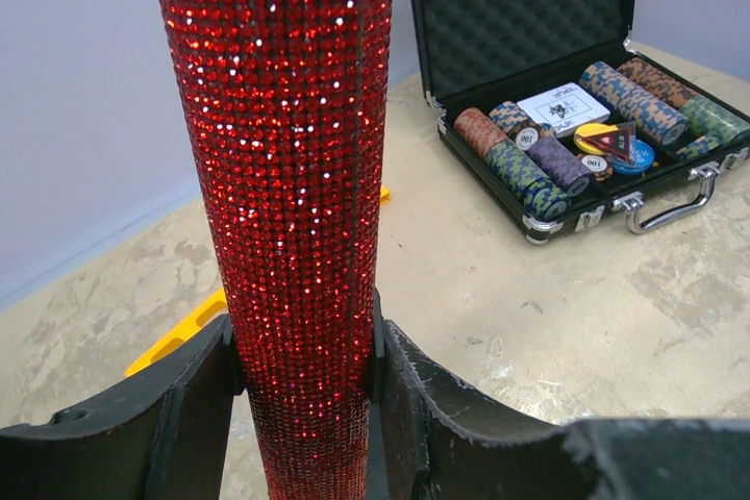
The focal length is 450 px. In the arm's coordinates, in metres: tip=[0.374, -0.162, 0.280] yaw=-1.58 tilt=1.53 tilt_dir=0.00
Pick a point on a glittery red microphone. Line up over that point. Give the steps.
Glittery red microphone: pixel (282, 61)
Going straight down, the gripper lands at: (306, 327)
Offset right in the picture: about 0.013 m (measured in the arm's xy plane; from this camera angle, the point appears left of the landing spot)
Offset up in the picture: about -0.007 m (measured in the arm's xy plane; from this camera angle, the point appears above the landing spot)
Picture right, in the arm's axes = (cos(yaw), sin(yaw)) = (cos(-1.58), sin(-1.58)) = (-0.009, -1.000)
Picture up, in the arm's axes = (-sin(yaw), cos(yaw)) = (1.000, -0.009)
Move = offset right * picture right + offset up * picture up = 0.013 * (-0.009, -1.000) + (-0.007) * (1.000, -0.009) = (-0.007, -0.013) m
Target = tip + move = (0.374, -0.162) + (-0.007, -0.013) = (0.367, -0.175) m
Length of the move = sqrt((-0.007)^2 + (-0.013)^2) = 0.015 m
Already lined up (within 0.02 m)? 0.015 < 0.02, so yes
